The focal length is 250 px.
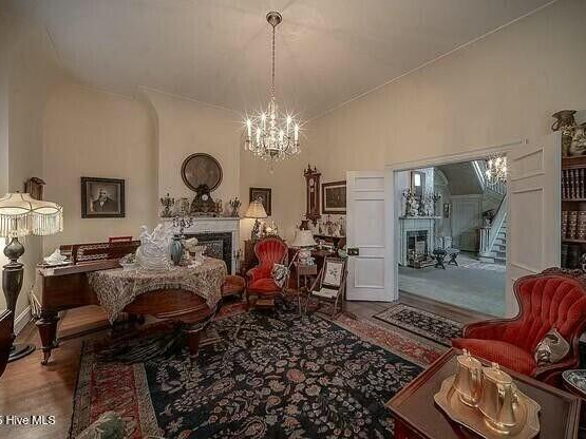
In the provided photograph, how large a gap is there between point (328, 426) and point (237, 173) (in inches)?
185

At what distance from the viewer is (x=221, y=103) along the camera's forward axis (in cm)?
505

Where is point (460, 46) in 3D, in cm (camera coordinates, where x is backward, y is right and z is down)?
(-338, 223, -230)

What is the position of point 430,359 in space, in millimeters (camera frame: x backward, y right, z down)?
(-2588, 1396, 1425)

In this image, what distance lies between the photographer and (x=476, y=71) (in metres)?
3.29

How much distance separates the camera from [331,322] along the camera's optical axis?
3431 millimetres

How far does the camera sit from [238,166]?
5.52 metres

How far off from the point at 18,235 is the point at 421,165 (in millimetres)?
4921

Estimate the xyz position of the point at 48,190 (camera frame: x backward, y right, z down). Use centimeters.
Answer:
(-414, -404, -48)

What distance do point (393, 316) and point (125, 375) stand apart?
10.8 ft

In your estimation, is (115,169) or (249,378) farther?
(115,169)

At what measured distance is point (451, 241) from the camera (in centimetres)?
971

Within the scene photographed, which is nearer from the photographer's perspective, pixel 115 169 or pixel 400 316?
pixel 400 316

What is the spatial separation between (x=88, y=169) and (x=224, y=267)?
11.9 ft

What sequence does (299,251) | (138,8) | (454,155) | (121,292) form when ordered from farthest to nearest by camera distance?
(299,251) > (454,155) > (138,8) > (121,292)

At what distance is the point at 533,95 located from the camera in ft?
9.30

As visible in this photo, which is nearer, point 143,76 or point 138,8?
point 138,8

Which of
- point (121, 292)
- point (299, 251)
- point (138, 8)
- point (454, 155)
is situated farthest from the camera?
point (299, 251)

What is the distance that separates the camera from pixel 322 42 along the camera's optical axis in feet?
10.6

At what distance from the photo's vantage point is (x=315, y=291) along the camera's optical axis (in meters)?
3.94

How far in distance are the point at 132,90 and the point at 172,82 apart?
2.85ft

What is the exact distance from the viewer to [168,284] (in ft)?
7.33

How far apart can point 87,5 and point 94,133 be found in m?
2.41
